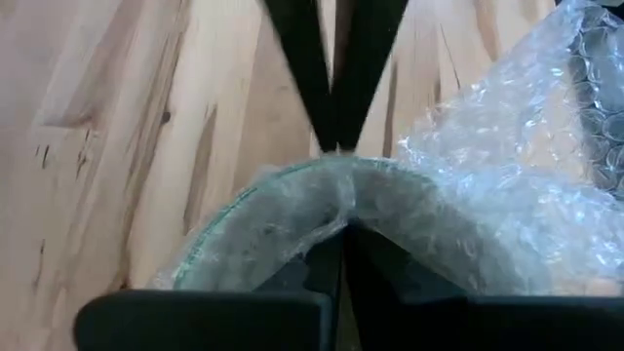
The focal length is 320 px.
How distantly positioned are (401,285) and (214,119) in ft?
0.54

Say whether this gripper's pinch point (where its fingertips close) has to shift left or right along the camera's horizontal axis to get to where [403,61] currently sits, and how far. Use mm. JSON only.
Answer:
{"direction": "right", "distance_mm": 48}

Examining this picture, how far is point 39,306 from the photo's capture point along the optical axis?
16.2cm

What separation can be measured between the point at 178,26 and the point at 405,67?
152 millimetres

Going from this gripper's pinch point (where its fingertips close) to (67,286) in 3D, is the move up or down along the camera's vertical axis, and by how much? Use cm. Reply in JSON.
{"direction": "down", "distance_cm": 3.8}

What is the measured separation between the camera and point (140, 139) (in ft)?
0.61

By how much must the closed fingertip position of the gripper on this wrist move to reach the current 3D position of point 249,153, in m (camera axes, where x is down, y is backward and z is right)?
(-0.034, -0.079, -0.049)

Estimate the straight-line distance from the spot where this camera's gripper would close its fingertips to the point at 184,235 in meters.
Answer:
0.10

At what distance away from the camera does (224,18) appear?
212 millimetres

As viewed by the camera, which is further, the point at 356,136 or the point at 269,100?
the point at 269,100

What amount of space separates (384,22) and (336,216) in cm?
5.7

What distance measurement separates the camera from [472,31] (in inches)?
8.47

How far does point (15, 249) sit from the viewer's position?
16.8 centimetres

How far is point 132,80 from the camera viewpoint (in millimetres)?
196

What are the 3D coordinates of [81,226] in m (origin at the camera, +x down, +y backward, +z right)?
(0.026, -0.172, -0.129)

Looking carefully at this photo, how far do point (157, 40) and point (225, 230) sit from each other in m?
0.17

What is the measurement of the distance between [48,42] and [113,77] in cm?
5.2

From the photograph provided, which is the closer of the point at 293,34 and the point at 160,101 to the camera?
the point at 293,34

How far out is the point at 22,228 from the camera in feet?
0.56

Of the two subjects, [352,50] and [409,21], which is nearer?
[352,50]

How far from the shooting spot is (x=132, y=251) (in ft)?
0.56

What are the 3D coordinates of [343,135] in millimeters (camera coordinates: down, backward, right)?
(-13, -93, 8)

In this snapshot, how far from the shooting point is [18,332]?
0.16m

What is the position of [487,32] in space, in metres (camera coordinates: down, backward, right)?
(-0.101, -0.216, 0.119)

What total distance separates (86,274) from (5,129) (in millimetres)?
102
